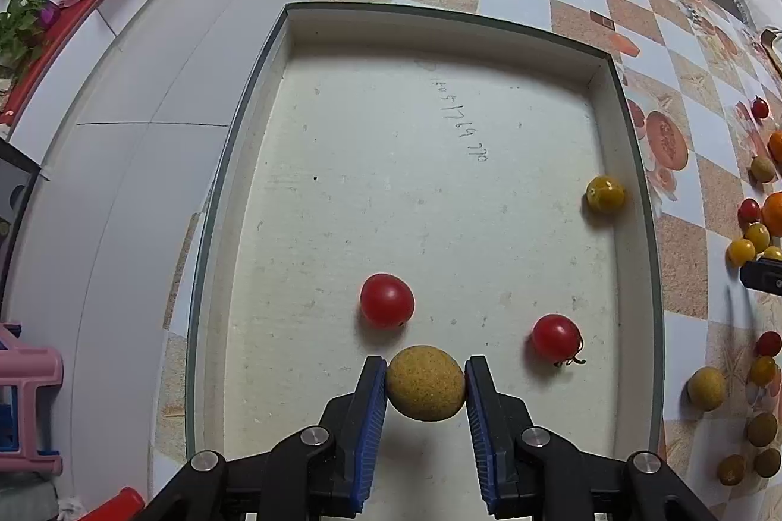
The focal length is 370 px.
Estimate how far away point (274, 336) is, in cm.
15.9
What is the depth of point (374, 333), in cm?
16.4
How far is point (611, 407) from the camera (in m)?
0.171
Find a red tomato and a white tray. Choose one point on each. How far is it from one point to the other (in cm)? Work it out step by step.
Red tomato: pixel (388, 302), depth ≈ 14.9 cm
White tray: pixel (355, 170), depth ≈ 18.1 cm
Offset across the image ≈ 6.7 cm
Depth offset = 18.1 - 14.9 = 3.2 cm
Distance = √(offset across the image² + depth offset²) = √(6.7² + 3.2²) = 7.4 cm
